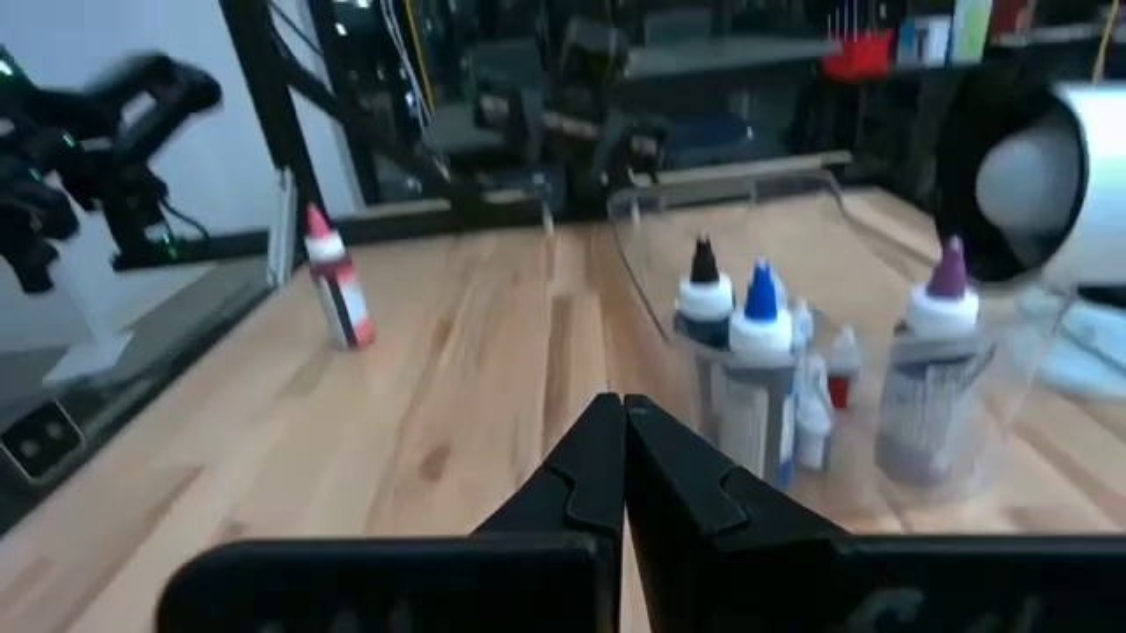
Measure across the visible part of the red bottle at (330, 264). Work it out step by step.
Real span ≈ 12.5 cm
Endpoints: (311, 204), (358, 348)
Span in the image = √((358 − 311)² + (348 − 204)²) = 151 px
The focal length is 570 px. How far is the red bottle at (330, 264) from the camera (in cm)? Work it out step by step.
Distance = focal length × real span / span in the image = 570 × 12.5 / 151 = 47.2 cm
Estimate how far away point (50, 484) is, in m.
0.359
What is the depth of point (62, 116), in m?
0.661
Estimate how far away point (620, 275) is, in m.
0.565
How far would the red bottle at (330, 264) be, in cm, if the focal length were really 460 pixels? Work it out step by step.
Distance = focal length × real span / span in the image = 460 × 12.5 / 151 = 38.1 cm
